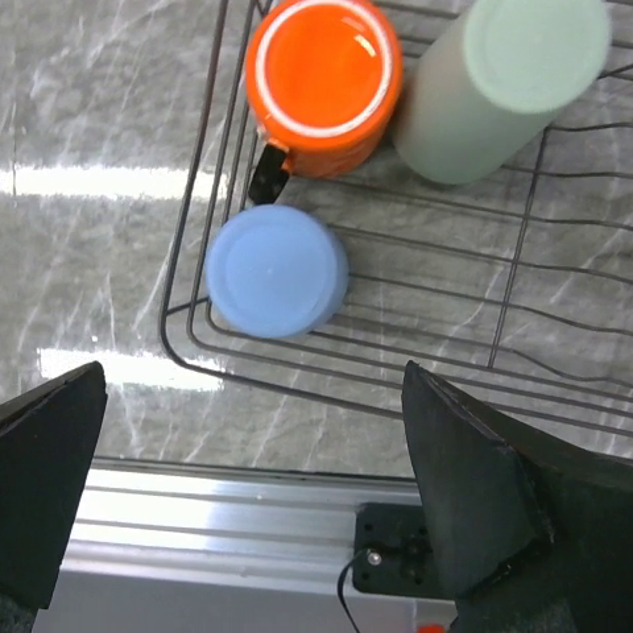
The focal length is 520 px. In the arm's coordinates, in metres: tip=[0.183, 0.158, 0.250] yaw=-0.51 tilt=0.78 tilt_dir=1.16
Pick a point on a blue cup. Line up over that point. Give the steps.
Blue cup: pixel (277, 269)
Spot straight below the gripper: (278, 335)
Offset right in the image ≈ 0.000 m
Offset up in the image ≈ 0.030 m
Image right, in the arm's axes = (cos(yaw), sin(yaw)) = (cos(-0.51), sin(-0.51)) = (0.873, -0.488)
Image up, in the arm's axes = (-sin(yaw), cos(yaw)) = (0.488, 0.873)
Move = offset right × image right + offset up × image up = 0.000 × (0.873, -0.488) + 0.030 × (0.488, 0.873) = (0.015, 0.026) m
Goal = tip + move = (0.183, 0.158) + (0.015, 0.026) = (0.198, 0.184) m
Distance to move = √(0.015² + 0.026²) = 0.030 m
Lined up before moving (within 0.02 m)? 0.030 ≥ 0.02, so no
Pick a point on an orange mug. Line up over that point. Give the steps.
Orange mug: pixel (325, 58)
Spot straight below the gripper: (278, 335)
Offset right in the image ≈ 0.020 m
Offset up in the image ≈ 0.138 m
Image right, in the arm's axes = (cos(yaw), sin(yaw)) = (cos(-0.51), sin(-0.51)) = (0.873, -0.488)
Image up, in the arm's axes = (-sin(yaw), cos(yaw)) = (0.488, 0.873)
Move = offset right × image right + offset up × image up = 0.020 × (0.873, -0.488) + 0.138 × (0.488, 0.873) = (0.085, 0.111) m
Goal = tip + move = (0.183, 0.158) + (0.085, 0.111) = (0.268, 0.269) m
Distance to move = √(0.085² + 0.111²) = 0.140 m
Lined up before moving (within 0.02 m)? 0.140 ≥ 0.02, so no
